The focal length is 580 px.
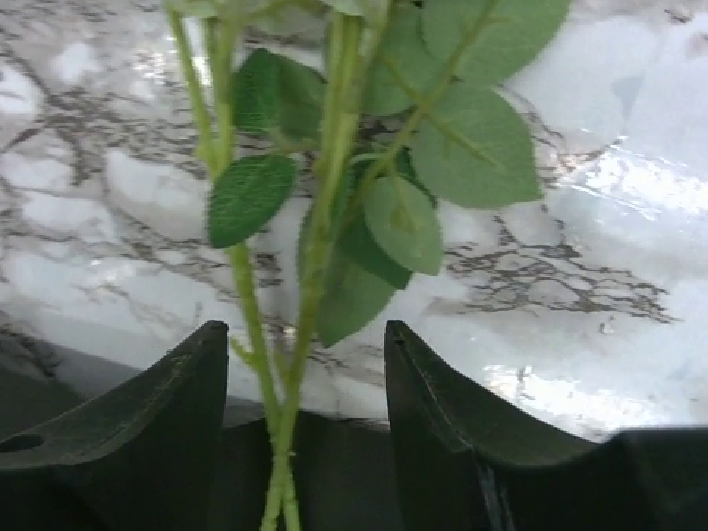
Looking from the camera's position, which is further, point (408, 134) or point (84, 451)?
point (408, 134)

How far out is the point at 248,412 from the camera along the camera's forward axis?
19.5 centimetres

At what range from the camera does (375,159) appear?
0.508 ft

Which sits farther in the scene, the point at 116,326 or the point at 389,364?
the point at 116,326

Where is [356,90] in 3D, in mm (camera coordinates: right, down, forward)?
(1, -44, 145)

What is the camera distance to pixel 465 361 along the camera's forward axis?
0.191 meters

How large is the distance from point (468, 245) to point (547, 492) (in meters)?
0.140

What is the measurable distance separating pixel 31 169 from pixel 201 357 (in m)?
0.117

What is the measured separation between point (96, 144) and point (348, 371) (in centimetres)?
11.2

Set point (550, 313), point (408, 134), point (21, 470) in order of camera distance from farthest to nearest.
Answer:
1. point (550, 313)
2. point (408, 134)
3. point (21, 470)

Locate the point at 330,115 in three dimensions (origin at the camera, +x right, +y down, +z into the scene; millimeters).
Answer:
(-6, -39, 149)

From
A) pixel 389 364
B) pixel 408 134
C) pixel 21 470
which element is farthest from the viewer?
pixel 408 134

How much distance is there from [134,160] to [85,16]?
46 mm

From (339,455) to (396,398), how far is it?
0.090 metres

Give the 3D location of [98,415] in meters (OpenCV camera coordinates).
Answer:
(-0.038, 0.022, 0.084)

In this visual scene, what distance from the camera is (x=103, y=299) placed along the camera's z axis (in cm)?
19.5

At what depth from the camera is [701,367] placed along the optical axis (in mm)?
185

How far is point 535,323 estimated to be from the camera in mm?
186

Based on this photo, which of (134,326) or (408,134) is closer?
(408,134)

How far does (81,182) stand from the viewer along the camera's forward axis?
0.186 m

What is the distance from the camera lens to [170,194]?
184 mm

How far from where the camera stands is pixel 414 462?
9.6 centimetres

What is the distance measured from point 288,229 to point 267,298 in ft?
0.080
